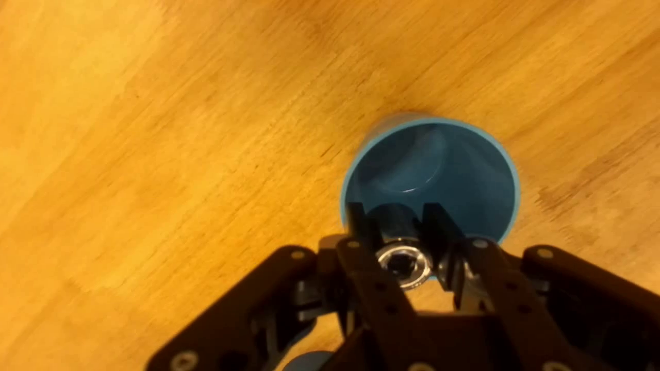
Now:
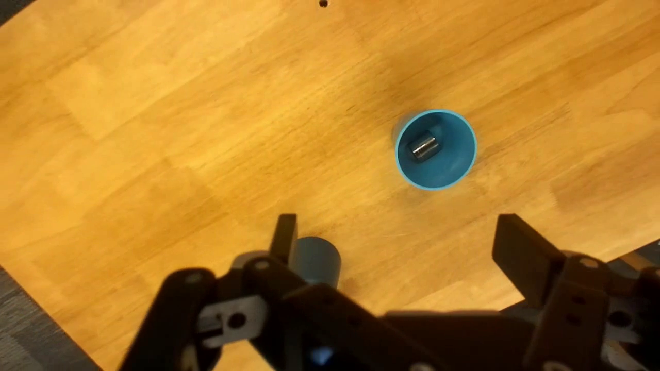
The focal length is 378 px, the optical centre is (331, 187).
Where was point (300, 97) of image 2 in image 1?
[239, 152]
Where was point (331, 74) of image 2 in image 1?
[278, 103]
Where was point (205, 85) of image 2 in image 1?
[87, 165]
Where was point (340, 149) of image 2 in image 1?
[325, 219]
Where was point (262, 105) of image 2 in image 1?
[182, 177]
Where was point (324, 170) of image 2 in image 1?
hidden
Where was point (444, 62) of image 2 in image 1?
[476, 34]
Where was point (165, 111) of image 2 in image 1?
[43, 216]
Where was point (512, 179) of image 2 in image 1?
[640, 211]
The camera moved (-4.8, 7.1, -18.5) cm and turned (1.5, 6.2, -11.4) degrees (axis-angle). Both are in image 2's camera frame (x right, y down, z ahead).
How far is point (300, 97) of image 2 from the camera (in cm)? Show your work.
Same point in image 1: (239, 152)
Lens distortion: small
With the camera's turn undone = (239, 152) rotated by (-1.5, -6.2, 11.4) degrees = (203, 139)
Disparity in x = 203 − 300 = -97 px
Pixels from centre = 203 − 331 = -128 px
Depth = (focal length × move right − pixels from centre × move ahead) ÷ disparity = (378 × (-4.8) − (-128) × (-18.5)) ÷ (-97) = (-1814.4 − 2368) ÷ (-97) = -4182.4 ÷ (-97) = 43.1 cm
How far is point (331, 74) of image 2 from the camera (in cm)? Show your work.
Same point in image 1: (278, 103)
Lens distortion: small
With the camera's turn undone = (278, 103) rotated by (-1.5, -6.2, 11.4) degrees = (253, 99)
Disparity in x = 253 − 331 = -78 px
Pixels from centre = 253 − 331 = -78 px
Depth = (focal length × move right − pixels from centre × move ahead) ÷ disparity = (378 × (-4.8) − (-78) × (-18.5)) ÷ (-78) = (-1814.4 − 1443) ÷ (-78) = -3257.4 ÷ (-78) = 41.8 cm
